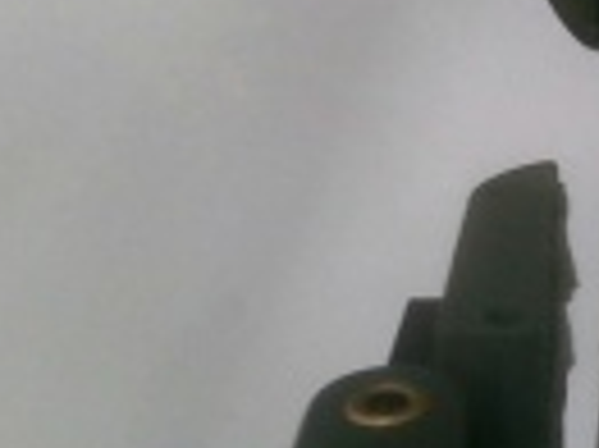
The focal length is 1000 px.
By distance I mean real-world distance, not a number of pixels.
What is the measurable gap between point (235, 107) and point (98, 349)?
0.067m

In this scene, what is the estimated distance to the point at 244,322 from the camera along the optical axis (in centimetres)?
21.4

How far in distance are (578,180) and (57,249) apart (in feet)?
0.376

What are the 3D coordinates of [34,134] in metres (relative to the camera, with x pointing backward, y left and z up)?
(-0.254, 0.059, 0.021)

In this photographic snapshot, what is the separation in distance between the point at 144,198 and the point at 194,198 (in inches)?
0.44

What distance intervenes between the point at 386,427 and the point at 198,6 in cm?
22.2

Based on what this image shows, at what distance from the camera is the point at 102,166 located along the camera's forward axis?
0.244 metres

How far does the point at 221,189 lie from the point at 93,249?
0.096 feet

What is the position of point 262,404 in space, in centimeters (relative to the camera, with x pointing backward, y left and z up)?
(-20.2, 0.6, -3.5)

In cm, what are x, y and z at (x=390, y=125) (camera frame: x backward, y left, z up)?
(-23.8, -2.2, 2.3)

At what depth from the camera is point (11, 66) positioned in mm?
269

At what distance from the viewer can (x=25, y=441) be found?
20.7cm

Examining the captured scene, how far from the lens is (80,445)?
205 millimetres

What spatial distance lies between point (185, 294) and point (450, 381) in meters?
0.156

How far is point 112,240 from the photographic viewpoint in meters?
0.232

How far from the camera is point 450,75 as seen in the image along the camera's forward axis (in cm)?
24.5

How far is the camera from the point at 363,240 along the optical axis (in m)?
0.221

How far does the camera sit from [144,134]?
249 millimetres
